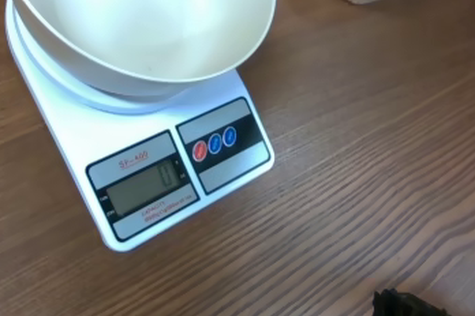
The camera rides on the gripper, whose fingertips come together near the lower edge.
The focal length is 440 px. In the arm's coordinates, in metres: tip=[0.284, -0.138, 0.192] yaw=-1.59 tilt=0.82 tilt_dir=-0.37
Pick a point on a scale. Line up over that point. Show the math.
Scale: pixel (161, 154)
Spot straight below the gripper: (65, 296)
Offset right in the image ≈ 0.055 m
Offset up in the image ≈ 0.095 m
Image right, in the arm's axes = (cos(yaw), sin(yaw)) = (cos(-1.59), sin(-1.59)) = (-0.019, -1.000)
Image up, in the arm's axes = (-sin(yaw), cos(yaw)) = (1.000, -0.019)
Move = offset right × image right + offset up × image up = 0.055 × (-0.019, -1.000) + 0.095 × (1.000, -0.019) = (0.094, -0.057) m
New position = tip + move = (0.284, -0.138) + (0.094, -0.057) = (0.378, -0.195) m
Length of the move = √(0.094² + (-0.057)²) = 0.110 m
Already lined up (within 0.02 m)? 0.110 ≥ 0.02, so no
